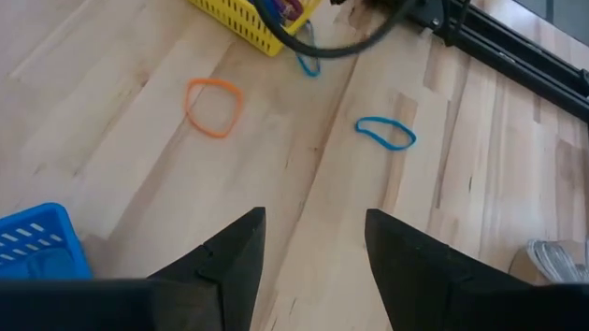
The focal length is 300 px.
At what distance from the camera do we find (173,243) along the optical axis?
247 millimetres

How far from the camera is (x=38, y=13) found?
0.903 ft

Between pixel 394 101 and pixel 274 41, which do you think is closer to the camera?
pixel 274 41

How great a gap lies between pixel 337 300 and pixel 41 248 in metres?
0.235

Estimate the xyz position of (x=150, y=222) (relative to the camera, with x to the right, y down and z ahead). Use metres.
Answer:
(-0.119, 0.047, 0.247)

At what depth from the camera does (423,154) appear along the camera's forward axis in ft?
1.167

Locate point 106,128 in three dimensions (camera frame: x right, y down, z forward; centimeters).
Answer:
(-16.4, -3.2, 26.0)

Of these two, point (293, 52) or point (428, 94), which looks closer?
point (293, 52)

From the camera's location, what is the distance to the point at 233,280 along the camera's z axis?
0.064 m

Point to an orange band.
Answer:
(213,106)

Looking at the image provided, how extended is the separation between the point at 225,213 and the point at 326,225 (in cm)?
9.6

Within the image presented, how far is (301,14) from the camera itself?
31.2 cm

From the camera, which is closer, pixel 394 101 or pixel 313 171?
pixel 313 171

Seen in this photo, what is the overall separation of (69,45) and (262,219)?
11.63 inches

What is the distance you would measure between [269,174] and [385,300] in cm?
21.1

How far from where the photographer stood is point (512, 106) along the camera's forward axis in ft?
1.428

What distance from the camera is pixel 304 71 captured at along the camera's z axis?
0.343 meters

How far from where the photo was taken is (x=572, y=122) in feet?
1.526
